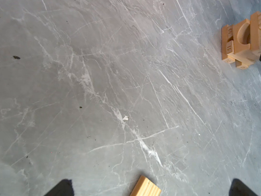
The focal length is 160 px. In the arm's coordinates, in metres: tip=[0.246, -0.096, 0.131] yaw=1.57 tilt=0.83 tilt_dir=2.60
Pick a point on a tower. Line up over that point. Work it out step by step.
Tower: pixel (249, 43)
Spot straight below the gripper: (100, 160)
Error right in the picture ~ 0.242 m
Error up in the picture ~ 0.178 m
Picture right, in the arm's axes = (cos(yaw), sin(yaw)) = (cos(1.57), sin(1.57)) = (0.001, 1.000)
Picture up, in the arm's axes = (-sin(yaw), cos(yaw)) = (-1.000, 0.001)
Move = error right * picture right + error up * picture up = 0.242 * (0.001, 1.000) + 0.178 * (-1.000, 0.001) = (-0.178, 0.242) m
New position = tip + move = (0.246, -0.096) + (-0.178, 0.242) = (0.068, 0.146) m
Length of the move = sqrt((-0.178)**2 + 0.242**2) = 0.300 m
Lined up already (within 0.02 m)? 0.300 >= 0.02, so no
